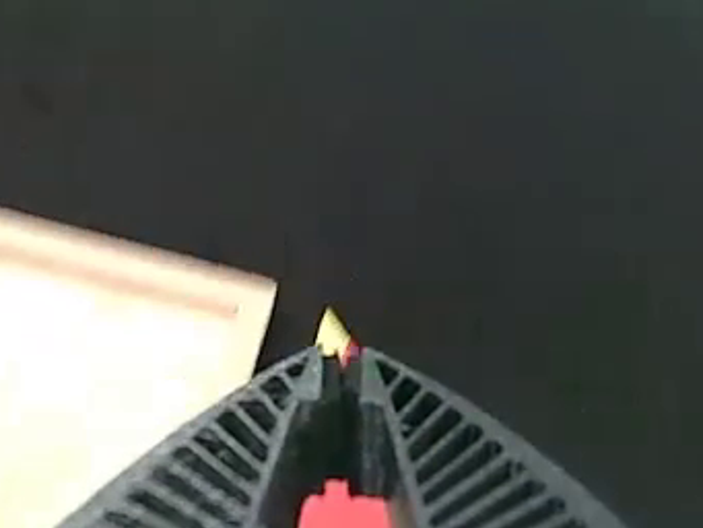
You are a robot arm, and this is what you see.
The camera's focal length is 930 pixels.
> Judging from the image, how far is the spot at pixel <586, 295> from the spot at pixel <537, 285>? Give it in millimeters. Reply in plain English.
My estimate is 18 millimetres.
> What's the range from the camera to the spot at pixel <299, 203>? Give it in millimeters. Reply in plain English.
337 millimetres.
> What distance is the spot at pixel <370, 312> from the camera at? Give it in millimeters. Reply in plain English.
The camera is 316 millimetres from the spot at pixel <370, 312>.
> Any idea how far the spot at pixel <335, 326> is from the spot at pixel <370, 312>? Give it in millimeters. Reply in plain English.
It's about 14 millimetres.
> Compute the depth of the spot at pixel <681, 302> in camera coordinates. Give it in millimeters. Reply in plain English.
Approximately 338 millimetres.
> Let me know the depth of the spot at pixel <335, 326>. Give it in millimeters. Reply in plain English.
I'd estimate 311 millimetres.
